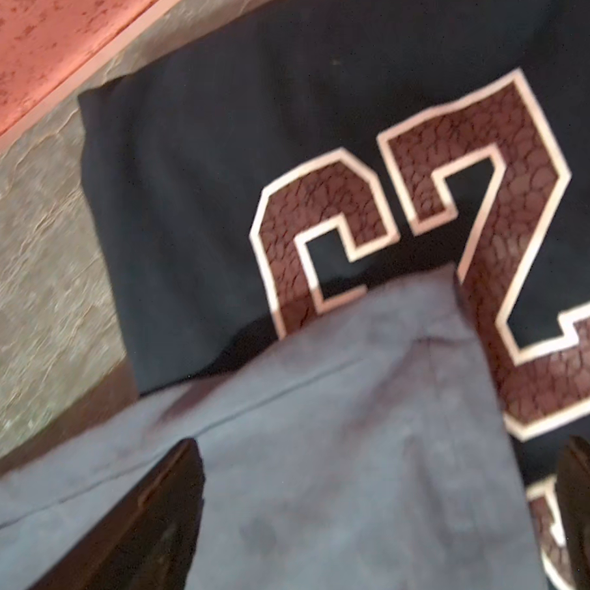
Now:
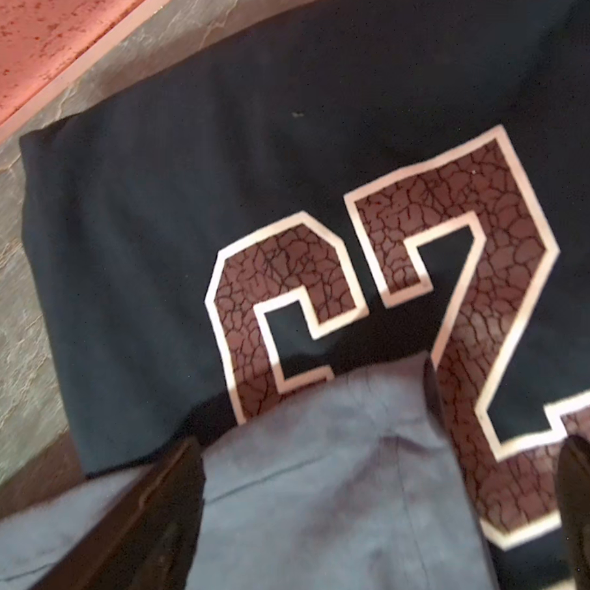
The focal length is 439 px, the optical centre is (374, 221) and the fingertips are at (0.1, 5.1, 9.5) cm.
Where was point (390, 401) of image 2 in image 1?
[423, 303]
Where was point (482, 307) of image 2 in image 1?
[502, 229]
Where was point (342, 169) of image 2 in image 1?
[375, 112]
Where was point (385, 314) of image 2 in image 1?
[414, 240]
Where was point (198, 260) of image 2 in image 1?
[244, 198]
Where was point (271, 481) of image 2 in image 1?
[314, 384]
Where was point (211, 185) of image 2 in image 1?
[257, 130]
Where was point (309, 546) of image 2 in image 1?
[348, 438]
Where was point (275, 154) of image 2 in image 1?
[314, 100]
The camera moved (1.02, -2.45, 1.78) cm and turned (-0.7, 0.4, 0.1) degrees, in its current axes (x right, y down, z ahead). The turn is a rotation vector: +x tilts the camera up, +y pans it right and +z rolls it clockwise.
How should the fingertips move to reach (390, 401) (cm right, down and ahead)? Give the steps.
Match in image 1: (423, 303)
Lens distortion: small
With the camera's turn undone = (423, 303) rotated by (0.7, -0.4, -0.1) degrees = (420, 297)
Disparity in y = 297 − 401 = -104 px
Pixels from centre = 297 − 221 = 76 px
Depth = (focal length × move down − pixels from centre × move ahead) ÷ disparity = (439 × (-2.45) − 76 × 1.78) ÷ (-104) = (-1075.55 − 135.28) ÷ (-104) = -1210.83 ÷ (-104) = 11.6 cm
Right of the camera ≈ 0.5 cm
Down from the camera ≈ 4.5 cm
From the fingertips = (right, down, depth) − fingertips = (0.5, 4.5, 11.6) − (0.1, 5.1, 9.5) = (0.4, -0.6, 2.1) cm
Would the fingertips close on that exact spot? no
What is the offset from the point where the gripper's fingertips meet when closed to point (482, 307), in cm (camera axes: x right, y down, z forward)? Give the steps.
Match in image 1: (502, 229)
Lens distortion: small
With the camera's turn undone = (502, 229) rotated by (0.7, -0.4, -0.1) degrees = (499, 223)
Disparity in y = 223 − 307 = -84 px
Pixels from centre = 223 − 221 = 2 px
Depth = (focal length × move down − pixels from centre × move ahead) ÷ disparity = (439 × (-2.45) − 2 × 1.78) ÷ (-84) = (-1075.55 − 3.56) ÷ (-84) = -1079.11 ÷ (-84) = 12.8 cm
Right of the camera = (x − centre x) × depth ÷ focal length = (482 − 374) × 12.8 ÷ 439 = 3.1 cm
Down from the camera = (y − centre y) × depth ÷ focal length = (307 − 221) × 12.8 ÷ 439 = 2.5 cm
From the fingertips = (right, down, depth) − fingertips = (3.1, 2.5, 12.8) − (0.1, 5.1, 9.5) = (3.0, -2.6, 3.3) cm
Would the fingertips close on that exact spot? no
